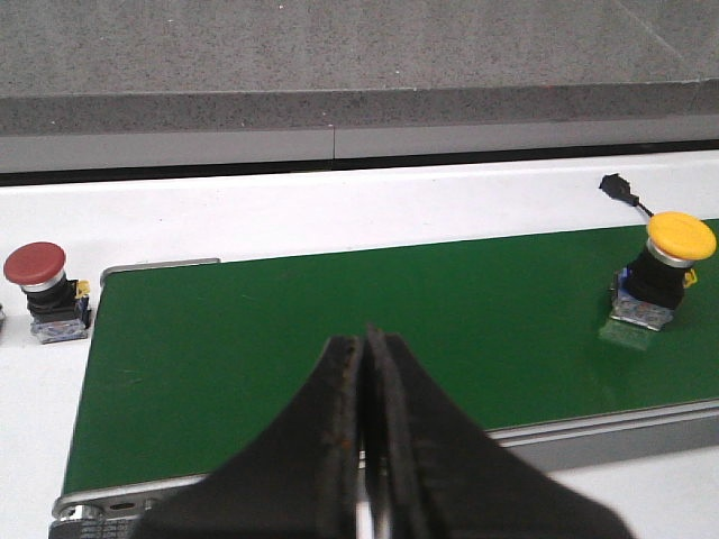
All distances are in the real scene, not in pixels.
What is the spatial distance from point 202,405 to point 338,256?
0.140 metres

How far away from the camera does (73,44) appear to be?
542 mm

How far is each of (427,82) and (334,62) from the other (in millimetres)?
96

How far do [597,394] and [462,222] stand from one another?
0.237 m

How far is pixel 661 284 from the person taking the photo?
1.148ft

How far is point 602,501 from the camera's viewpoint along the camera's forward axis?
1.149ft

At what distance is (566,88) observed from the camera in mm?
545

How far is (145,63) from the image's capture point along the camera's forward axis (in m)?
0.526

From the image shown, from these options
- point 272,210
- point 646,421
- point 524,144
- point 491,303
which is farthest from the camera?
point 524,144

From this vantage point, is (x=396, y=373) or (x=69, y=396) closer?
(x=396, y=373)

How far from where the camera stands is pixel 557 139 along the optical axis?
611 mm

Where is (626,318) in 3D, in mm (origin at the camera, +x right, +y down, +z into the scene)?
(176, 49, 367)

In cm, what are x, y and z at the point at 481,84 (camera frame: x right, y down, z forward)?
(11.6, -15.4, 53.2)

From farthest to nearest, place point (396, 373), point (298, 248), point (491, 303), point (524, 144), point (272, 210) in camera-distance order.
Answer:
point (524, 144)
point (272, 210)
point (298, 248)
point (491, 303)
point (396, 373)

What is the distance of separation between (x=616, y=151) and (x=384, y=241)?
312mm

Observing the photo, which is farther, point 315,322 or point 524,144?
point 524,144

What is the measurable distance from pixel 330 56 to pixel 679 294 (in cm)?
38.1

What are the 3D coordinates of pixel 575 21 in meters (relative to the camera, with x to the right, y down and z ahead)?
(0.252, -0.261, 0.650)

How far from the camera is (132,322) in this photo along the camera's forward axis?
13.78 inches

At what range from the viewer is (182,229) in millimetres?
506

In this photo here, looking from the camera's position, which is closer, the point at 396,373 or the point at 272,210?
the point at 396,373

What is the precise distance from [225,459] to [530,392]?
6.98 inches

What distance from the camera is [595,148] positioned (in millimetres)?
627
